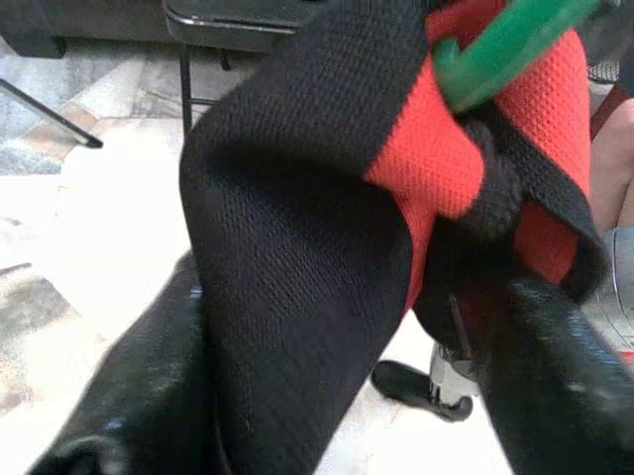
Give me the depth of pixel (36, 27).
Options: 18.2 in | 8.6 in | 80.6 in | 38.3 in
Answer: 38.3 in
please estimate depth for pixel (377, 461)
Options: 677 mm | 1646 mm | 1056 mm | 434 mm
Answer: 677 mm
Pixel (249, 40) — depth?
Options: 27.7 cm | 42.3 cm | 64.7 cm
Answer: 64.7 cm
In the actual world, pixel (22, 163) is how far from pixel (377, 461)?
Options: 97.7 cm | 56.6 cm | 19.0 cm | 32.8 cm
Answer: 97.7 cm
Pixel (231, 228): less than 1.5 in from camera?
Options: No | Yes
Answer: No
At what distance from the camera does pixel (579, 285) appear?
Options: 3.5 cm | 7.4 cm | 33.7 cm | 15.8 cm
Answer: 7.4 cm
